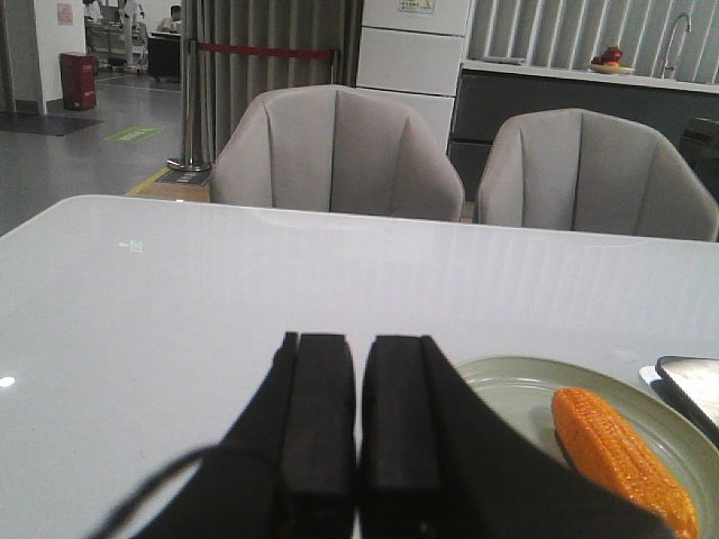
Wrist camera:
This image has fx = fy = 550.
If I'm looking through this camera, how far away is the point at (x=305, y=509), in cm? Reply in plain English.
It's roughly 7.2 cm from the lens.

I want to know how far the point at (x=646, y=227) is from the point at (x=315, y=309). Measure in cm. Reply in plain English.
roughly 86.8 cm

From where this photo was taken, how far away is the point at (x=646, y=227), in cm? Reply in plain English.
About 115.3 cm.

